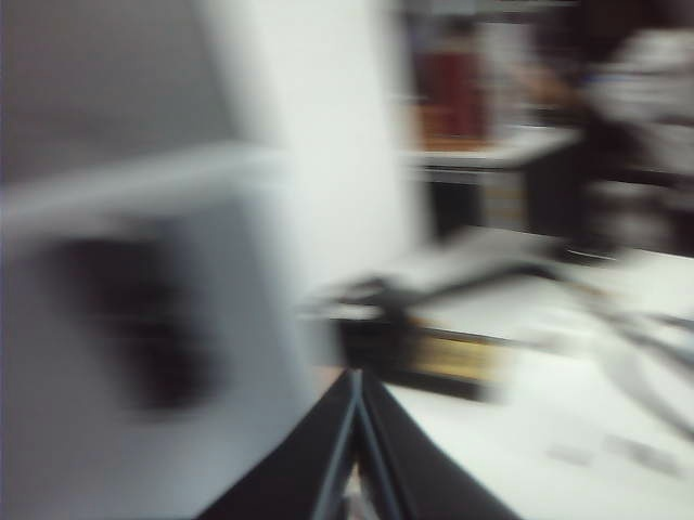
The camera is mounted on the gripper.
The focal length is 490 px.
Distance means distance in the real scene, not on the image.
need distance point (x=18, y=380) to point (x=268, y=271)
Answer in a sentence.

In the real scene, point (x=18, y=380) and point (x=268, y=271) are separated by 98 millimeters, point to point.

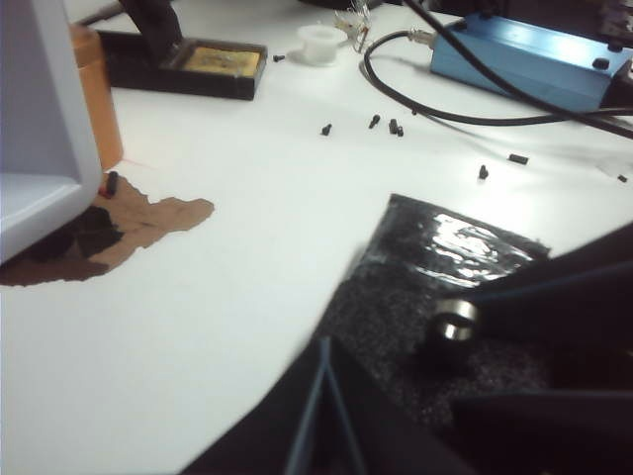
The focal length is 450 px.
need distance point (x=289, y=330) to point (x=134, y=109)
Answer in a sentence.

In the real scene, point (x=289, y=330) and point (x=134, y=109) are separated by 209 millimeters, point to point.

